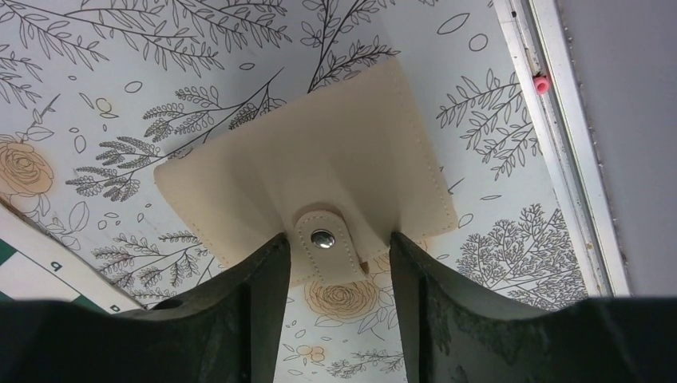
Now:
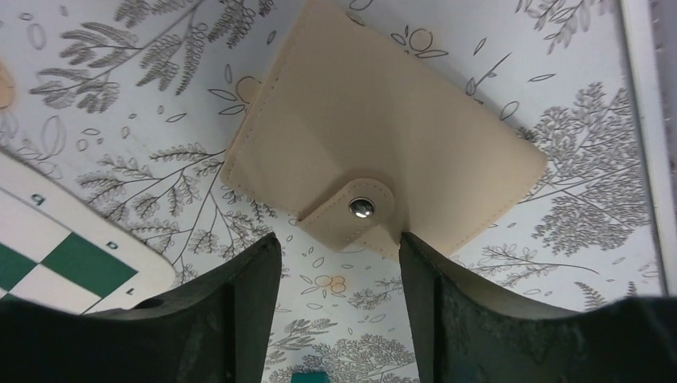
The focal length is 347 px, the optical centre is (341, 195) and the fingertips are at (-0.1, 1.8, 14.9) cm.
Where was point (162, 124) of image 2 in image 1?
[172, 213]
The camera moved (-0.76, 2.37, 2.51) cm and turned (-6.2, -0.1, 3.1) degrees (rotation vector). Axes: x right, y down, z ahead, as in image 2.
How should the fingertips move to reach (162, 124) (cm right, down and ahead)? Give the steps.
Match in image 1: (172, 213)
Lens distortion: small
With the camera's turn undone = (172, 213) rotated by (6.2, 0.1, -3.1) degrees = (173, 185)
Parallax in y = 185 - 124 = 61 px
Pixels from centre = 185 - 195 = -10 px
Depth = (focal length * move down - pixels from centre * move ahead) / parallax = (347 * 2.37 - (-10) * 2.51) / 61 = (822.39 - (-25.1)) / 61 = 847.49 / 61 = 13.9 cm
Right of the camera = (x - centre x) * depth / focal length = (162 - 341) * 13.9 / 347 = -7.2 cm
Down from the camera = (y - centre y) * depth / focal length = (124 - 195) * 13.9 / 347 = -2.8 cm
From the fingertips = (right, down, depth) - fingertips = (-7.2, -2.8, 13.9) - (-0.1, 1.8, 14.9) = (-7.1, -4.6, -1.0) cm
Would the fingertips close on that exact spot? no
